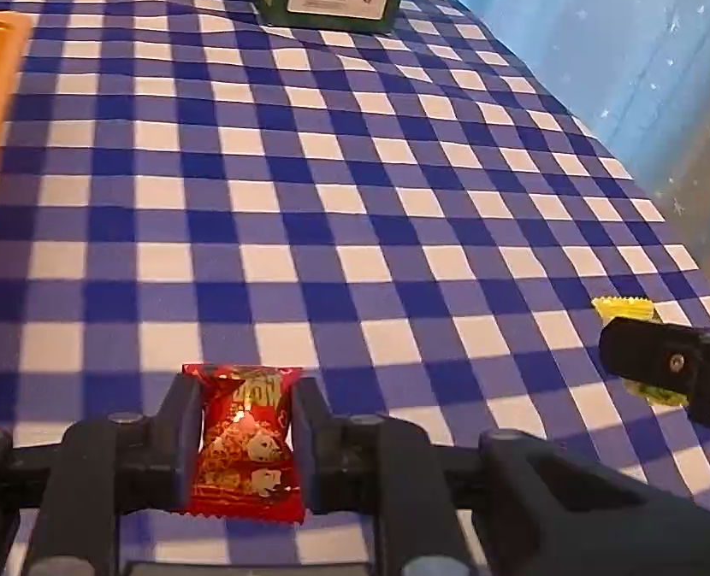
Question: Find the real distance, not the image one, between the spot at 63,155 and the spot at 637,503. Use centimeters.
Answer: 36.7 cm

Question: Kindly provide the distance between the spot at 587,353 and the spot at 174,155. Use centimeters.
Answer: 28.3 cm

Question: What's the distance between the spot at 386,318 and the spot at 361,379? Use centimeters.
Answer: 4.5 cm

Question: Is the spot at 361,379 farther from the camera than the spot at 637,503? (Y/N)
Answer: Y

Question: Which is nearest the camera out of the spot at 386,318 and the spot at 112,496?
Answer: the spot at 112,496

